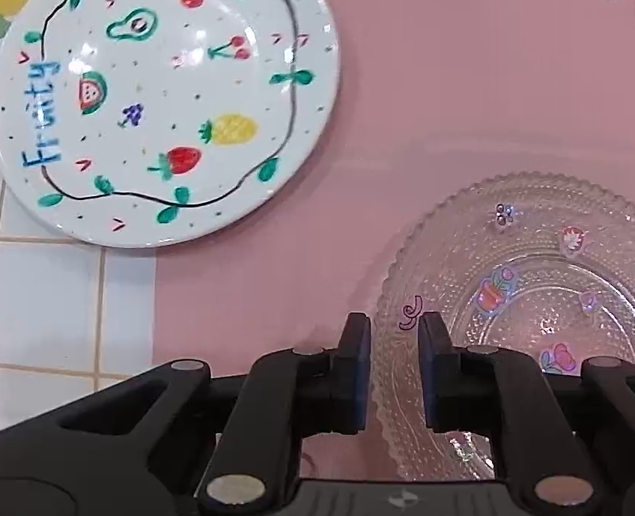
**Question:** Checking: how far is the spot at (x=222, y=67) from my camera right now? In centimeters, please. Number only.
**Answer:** 21.0

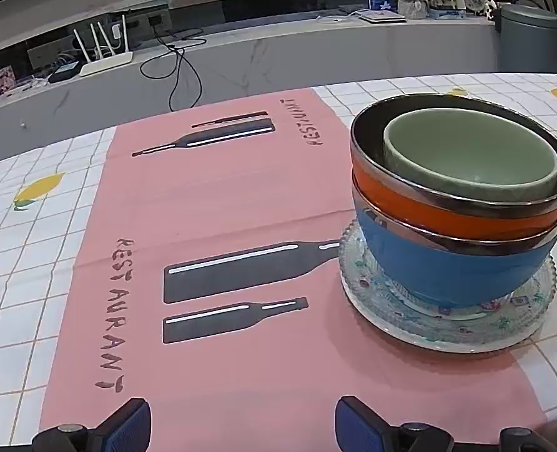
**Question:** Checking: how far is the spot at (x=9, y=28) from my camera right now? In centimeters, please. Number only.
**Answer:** 150.9

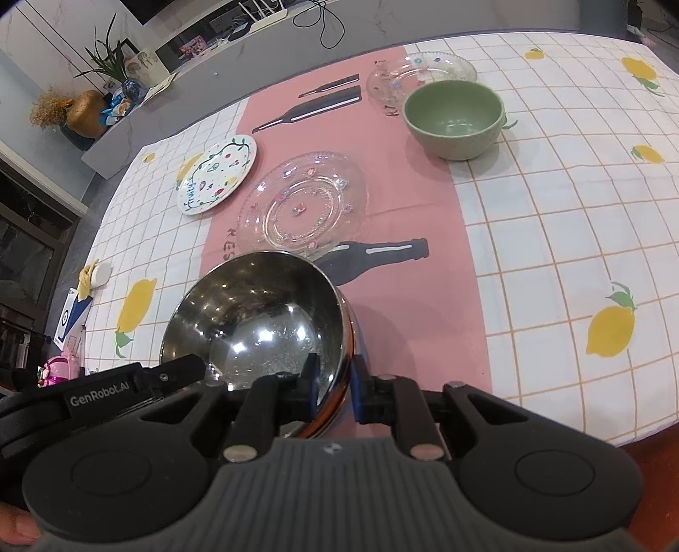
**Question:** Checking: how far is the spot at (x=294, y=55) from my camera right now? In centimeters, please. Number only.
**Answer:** 117.5

